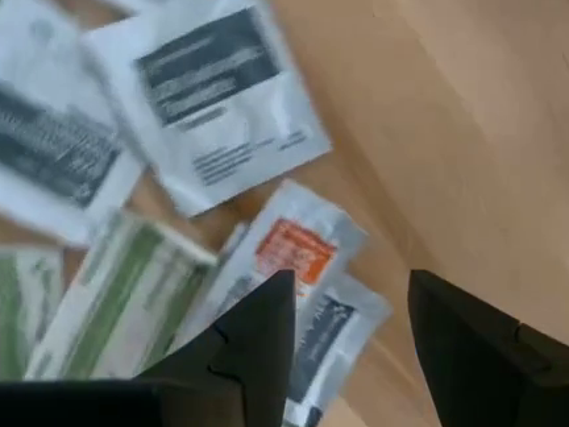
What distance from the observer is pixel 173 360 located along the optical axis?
2.50 inches

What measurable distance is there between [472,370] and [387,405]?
0.09 m

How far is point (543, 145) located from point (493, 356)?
0.316 feet

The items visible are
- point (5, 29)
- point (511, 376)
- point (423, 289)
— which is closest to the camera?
point (511, 376)

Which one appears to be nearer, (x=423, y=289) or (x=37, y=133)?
(x=423, y=289)

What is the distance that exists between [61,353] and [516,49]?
0.17 m

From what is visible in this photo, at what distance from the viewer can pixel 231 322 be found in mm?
76

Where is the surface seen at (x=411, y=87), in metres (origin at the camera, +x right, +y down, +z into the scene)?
(0.039, -0.038, 0.127)

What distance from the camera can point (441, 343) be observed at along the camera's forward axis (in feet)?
0.27

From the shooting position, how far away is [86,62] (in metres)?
0.12

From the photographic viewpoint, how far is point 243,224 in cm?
13.0

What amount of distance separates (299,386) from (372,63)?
10.3 cm

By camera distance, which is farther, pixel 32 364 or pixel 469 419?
pixel 32 364

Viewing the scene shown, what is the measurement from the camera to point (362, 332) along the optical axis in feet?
0.44

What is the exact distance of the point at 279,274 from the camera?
0.333 feet

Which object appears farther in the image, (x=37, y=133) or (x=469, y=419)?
(x=37, y=133)

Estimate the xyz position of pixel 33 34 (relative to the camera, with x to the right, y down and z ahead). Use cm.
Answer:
(-6.7, -4.8, 11.9)

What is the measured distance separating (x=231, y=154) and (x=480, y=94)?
3.11 inches

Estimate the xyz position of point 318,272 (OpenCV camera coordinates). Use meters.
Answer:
(0.011, 0.018, 0.131)

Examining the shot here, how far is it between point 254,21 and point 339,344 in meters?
0.10

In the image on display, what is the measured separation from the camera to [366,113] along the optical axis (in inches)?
5.04

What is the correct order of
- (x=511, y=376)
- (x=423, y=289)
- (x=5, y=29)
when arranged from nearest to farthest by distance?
(x=511, y=376)
(x=423, y=289)
(x=5, y=29)

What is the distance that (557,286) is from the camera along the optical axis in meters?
0.14
